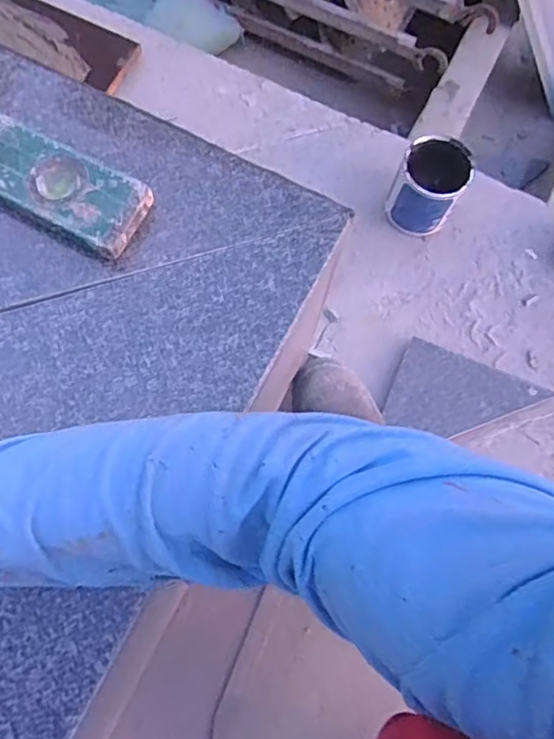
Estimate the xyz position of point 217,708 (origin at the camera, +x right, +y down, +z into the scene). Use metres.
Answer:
(-0.076, 0.418, 0.748)

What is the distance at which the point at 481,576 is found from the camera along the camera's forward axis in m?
0.22

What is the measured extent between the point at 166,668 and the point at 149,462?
564 mm

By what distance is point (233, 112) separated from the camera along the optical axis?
97.9 centimetres

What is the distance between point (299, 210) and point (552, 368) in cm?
60.3

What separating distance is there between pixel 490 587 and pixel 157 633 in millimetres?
633

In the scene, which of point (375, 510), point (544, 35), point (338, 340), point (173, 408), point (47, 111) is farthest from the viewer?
point (544, 35)

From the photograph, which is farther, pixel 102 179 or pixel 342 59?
pixel 342 59

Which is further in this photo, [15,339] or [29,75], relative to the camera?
[29,75]

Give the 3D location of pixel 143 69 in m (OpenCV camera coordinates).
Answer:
(-0.246, -0.552, 1.008)

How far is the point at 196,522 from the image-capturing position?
29.4cm

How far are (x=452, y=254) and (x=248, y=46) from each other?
1477mm

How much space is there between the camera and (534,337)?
0.89 meters

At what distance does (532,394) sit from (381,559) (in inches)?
27.05

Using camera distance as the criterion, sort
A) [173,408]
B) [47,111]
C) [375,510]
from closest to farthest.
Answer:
[375,510], [173,408], [47,111]

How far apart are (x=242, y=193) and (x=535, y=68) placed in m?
1.93

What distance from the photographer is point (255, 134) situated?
96.4 cm

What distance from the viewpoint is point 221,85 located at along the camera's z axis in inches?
38.83

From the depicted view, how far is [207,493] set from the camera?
0.29 m

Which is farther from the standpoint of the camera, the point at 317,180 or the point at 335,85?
the point at 335,85

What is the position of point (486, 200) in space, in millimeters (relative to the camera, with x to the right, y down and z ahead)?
(337, -275, 935)

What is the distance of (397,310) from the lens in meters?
0.89

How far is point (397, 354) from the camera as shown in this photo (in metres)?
0.87
